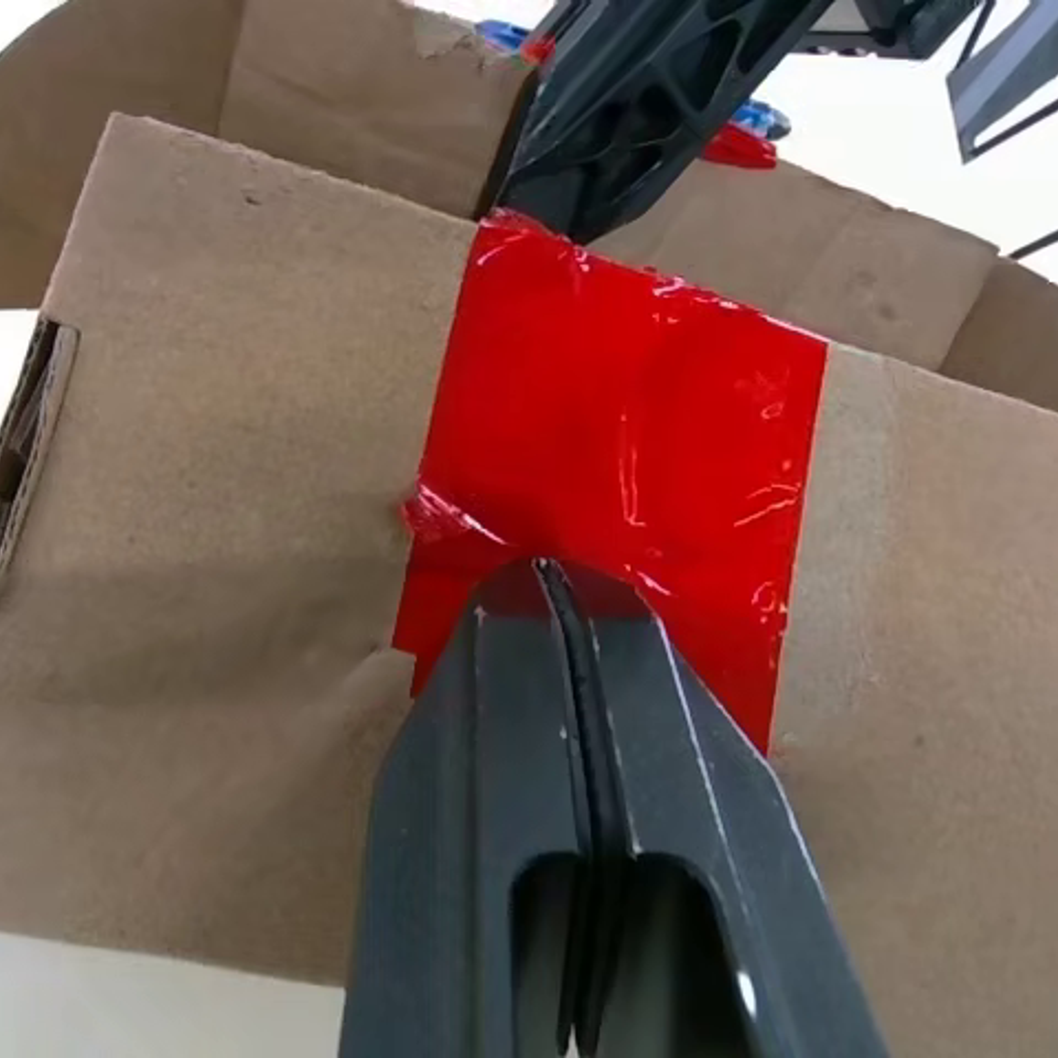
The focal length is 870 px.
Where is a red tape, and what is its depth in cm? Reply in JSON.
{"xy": [624, 417], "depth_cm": 10.6}
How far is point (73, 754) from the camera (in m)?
0.087
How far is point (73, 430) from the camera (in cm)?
9.2
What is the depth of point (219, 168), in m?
0.100
